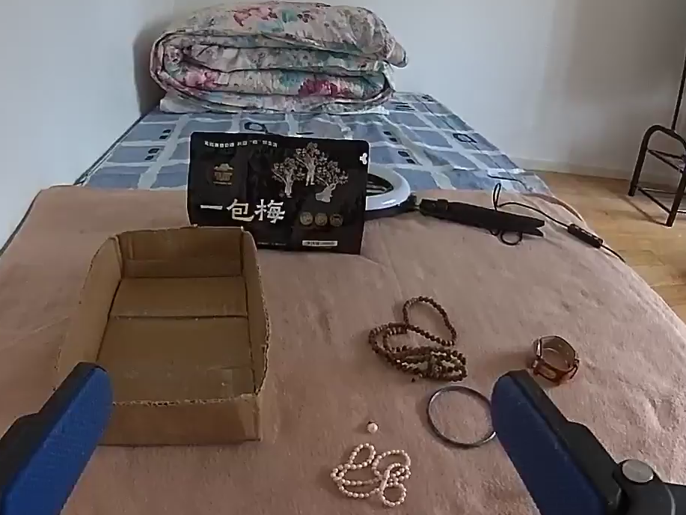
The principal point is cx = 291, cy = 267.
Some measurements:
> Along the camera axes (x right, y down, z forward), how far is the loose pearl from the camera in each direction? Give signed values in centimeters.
(6.3, 15.9, 36.2)
